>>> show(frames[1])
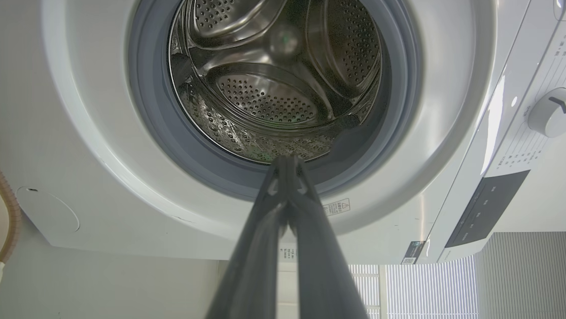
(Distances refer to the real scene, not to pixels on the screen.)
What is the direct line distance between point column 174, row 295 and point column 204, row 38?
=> around 99.5cm
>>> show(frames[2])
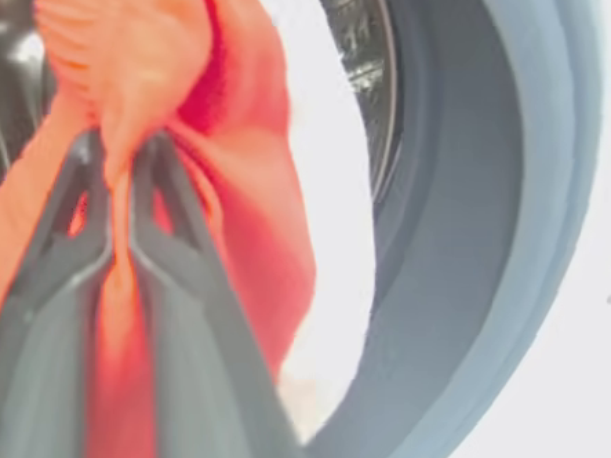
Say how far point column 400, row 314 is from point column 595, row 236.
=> around 8.3cm
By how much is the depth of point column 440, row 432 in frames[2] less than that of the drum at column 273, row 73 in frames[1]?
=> 37.1cm
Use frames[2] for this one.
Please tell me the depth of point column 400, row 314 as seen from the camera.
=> around 31.1cm
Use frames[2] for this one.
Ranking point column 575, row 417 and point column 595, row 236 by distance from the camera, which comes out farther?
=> point column 575, row 417
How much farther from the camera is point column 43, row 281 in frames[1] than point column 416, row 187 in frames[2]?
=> 21.4cm
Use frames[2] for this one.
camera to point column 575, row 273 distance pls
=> around 27.2cm
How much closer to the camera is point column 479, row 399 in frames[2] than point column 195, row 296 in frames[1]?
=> 96.8cm
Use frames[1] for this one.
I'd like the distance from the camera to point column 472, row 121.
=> around 28.0cm
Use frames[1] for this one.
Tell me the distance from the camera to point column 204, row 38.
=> around 62.8cm
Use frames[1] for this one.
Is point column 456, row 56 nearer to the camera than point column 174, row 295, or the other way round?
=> point column 456, row 56
